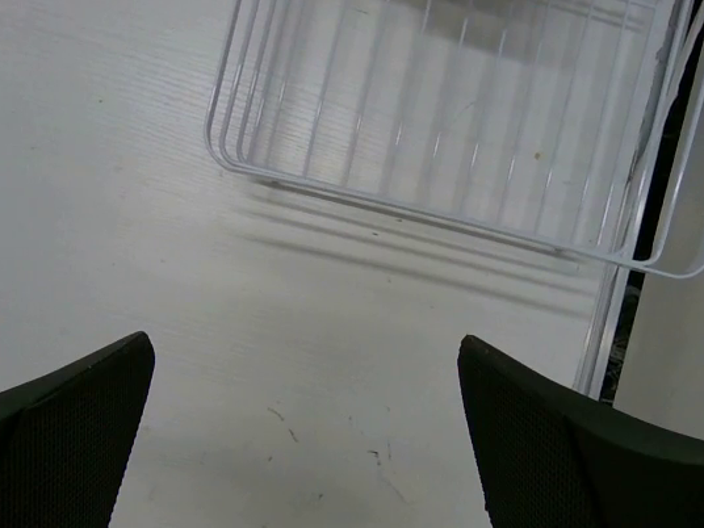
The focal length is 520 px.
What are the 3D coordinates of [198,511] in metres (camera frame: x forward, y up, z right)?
(0.393, -0.197, -0.122)

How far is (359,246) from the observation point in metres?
0.408

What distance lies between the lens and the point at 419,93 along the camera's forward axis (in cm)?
41.4

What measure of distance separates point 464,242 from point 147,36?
292 mm

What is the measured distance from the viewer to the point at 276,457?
400 millimetres

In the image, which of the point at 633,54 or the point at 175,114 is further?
the point at 633,54

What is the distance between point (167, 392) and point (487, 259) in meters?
0.275

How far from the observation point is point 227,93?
398 millimetres

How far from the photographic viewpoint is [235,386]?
15.61 inches

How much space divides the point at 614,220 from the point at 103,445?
1.394ft

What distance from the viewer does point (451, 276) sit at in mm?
416

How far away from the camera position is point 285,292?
1.317 feet

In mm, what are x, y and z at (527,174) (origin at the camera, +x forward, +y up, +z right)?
(423, 72, 140)

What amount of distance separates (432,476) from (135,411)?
0.335 metres

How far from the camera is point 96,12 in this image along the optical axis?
38.7cm

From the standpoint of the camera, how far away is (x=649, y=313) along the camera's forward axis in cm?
43.6

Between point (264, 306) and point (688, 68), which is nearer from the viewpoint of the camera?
point (264, 306)

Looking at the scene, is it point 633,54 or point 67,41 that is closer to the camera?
point 67,41

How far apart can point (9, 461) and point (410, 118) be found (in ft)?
1.243

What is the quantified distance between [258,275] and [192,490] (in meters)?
0.179

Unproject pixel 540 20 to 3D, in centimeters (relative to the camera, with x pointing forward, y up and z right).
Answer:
(42.5, 19.4, 15.0)
